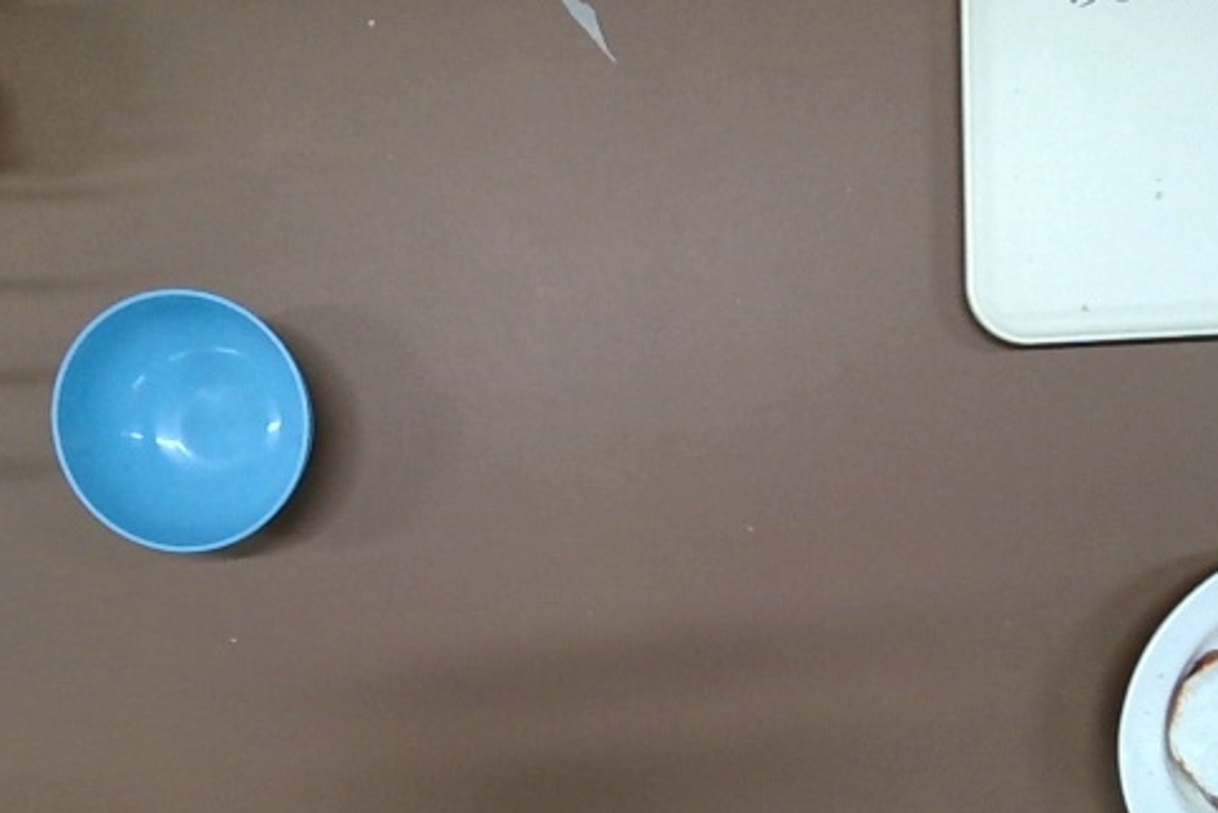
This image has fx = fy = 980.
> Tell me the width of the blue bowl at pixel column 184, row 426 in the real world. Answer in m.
~0.131 m
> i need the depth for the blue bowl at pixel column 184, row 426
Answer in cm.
~54.0 cm
